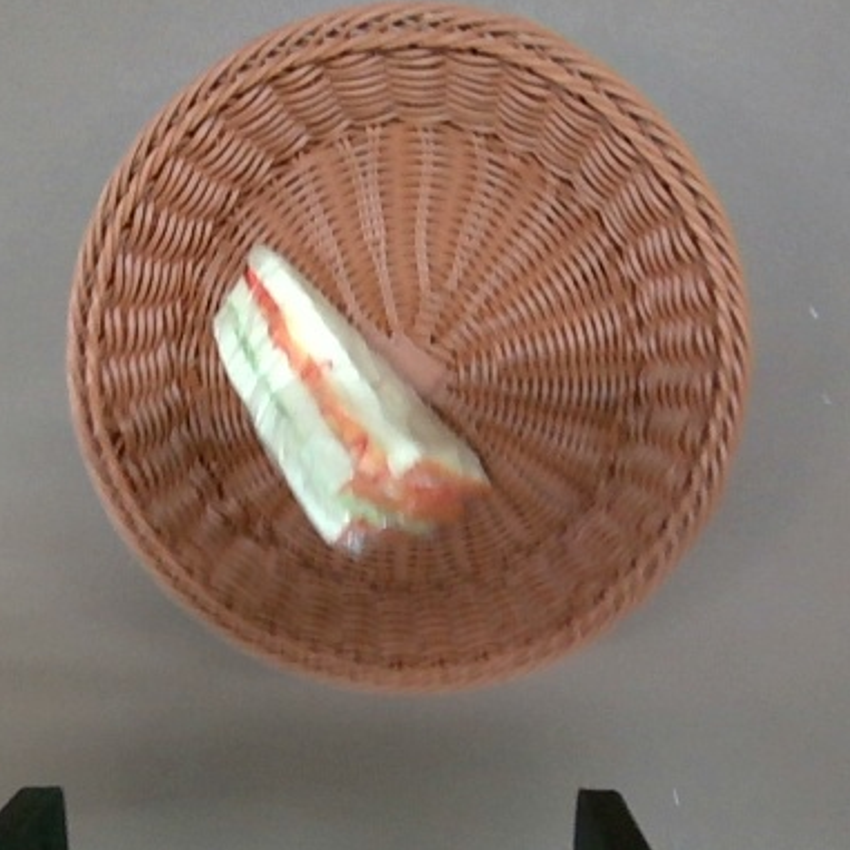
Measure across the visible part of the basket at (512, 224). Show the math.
Real size: about 28.7 cm
Edge pixels: (70, 346), (748, 346)
Apparent size = 748 - 70 = 678 px
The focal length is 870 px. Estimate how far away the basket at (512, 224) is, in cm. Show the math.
Distance = focal length * real size / apparent size = 870 * 28.7 / 678 = 36.8 cm
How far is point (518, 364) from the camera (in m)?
0.407
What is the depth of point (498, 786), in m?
0.500
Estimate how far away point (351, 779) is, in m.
0.500
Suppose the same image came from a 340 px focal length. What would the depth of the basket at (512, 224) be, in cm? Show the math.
Distance = focal length * real size / apparent size = 340 * 28.7 / 678 = 14.4 cm
